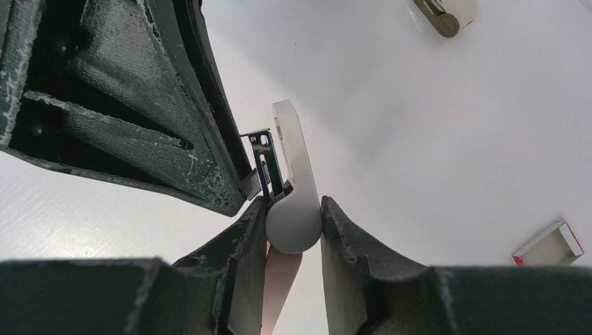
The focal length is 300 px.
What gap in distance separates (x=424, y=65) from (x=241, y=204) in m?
0.270

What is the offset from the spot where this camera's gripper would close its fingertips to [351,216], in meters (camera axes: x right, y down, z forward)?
(0.052, 0.030, 0.138)

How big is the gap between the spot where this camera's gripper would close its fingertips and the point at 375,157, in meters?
0.168

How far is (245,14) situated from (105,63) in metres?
0.228

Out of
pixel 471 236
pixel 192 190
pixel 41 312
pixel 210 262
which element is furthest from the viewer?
pixel 471 236

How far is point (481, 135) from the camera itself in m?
0.313

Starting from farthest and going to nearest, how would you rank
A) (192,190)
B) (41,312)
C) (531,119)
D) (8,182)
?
(531,119)
(8,182)
(192,190)
(41,312)

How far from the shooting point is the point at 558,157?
1.060 ft

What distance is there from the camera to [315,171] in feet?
0.940

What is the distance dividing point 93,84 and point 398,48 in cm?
28.9

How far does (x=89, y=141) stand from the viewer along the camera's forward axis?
0.108m

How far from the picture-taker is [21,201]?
0.250 m

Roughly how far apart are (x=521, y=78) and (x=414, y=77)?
126 mm

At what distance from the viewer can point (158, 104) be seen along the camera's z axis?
10.4cm

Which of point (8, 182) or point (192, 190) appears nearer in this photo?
point (192, 190)

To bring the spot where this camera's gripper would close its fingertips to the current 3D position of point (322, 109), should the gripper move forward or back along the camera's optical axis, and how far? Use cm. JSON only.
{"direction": "forward", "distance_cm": 14.4}

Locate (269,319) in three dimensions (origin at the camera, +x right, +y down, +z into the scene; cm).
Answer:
(-1.4, 7.0, 13.7)

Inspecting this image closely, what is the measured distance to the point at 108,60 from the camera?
0.095 metres

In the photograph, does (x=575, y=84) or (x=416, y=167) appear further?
(x=575, y=84)

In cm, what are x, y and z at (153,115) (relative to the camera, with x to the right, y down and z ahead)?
(-5.1, -1.9, 10.5)

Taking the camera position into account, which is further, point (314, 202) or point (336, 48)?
point (336, 48)

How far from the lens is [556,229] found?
1.019 ft

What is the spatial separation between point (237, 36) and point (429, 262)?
11.36 inches

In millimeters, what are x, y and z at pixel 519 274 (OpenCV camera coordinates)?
(25, 12, 33)

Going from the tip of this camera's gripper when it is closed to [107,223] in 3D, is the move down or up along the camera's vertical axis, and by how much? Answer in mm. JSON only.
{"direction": "down", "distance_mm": 31}

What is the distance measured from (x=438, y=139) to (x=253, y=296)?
282 millimetres

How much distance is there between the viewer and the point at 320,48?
0.299 m
